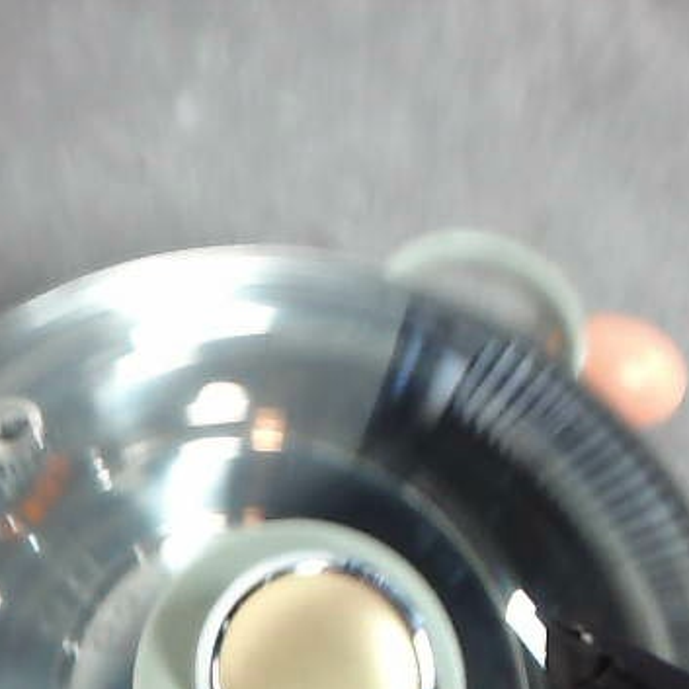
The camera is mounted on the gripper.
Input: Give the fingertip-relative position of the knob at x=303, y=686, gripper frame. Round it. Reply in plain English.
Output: 1 cm right, 3 cm down and 3 cm forward in the hand's frame.
